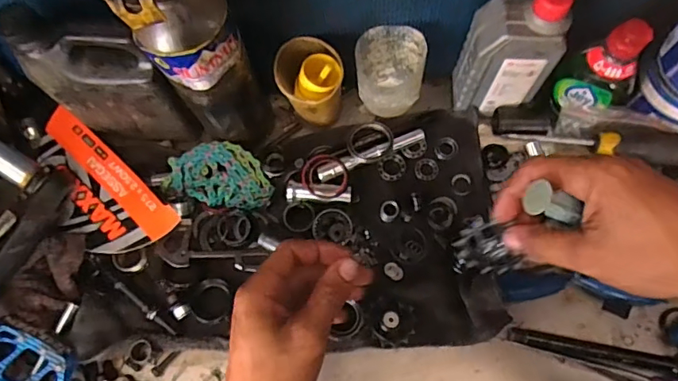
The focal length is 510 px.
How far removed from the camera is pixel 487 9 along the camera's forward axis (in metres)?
0.473

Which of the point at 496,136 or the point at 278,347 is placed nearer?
the point at 278,347

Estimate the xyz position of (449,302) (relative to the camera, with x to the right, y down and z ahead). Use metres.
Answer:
(0.112, 0.114, 0.513)

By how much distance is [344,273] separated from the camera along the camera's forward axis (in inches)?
13.94

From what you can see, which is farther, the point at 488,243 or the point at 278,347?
the point at 488,243

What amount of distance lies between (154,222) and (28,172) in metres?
0.134

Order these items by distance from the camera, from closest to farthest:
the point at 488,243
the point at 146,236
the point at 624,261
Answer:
the point at 624,261, the point at 488,243, the point at 146,236

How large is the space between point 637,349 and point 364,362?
0.271m

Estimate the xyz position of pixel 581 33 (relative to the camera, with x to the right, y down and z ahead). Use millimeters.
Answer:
(249, -161, 520)

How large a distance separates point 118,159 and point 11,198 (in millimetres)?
114

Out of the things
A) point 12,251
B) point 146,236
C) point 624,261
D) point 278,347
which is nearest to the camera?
point 624,261

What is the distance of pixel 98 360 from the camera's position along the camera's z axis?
0.499 m

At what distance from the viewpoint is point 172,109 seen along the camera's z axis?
510mm

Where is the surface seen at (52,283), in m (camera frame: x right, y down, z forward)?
(-0.292, 0.095, 0.516)

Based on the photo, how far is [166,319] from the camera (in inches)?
20.31

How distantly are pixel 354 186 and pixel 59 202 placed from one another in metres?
0.307

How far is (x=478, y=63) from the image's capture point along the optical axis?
1.615 feet

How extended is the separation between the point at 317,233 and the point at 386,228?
0.244 ft

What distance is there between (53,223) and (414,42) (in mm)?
416

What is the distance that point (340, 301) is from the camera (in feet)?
1.151

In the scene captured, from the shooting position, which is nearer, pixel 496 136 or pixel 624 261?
pixel 624 261

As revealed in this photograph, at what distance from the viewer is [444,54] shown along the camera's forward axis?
57.4cm

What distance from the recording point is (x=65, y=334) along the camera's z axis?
0.504 m
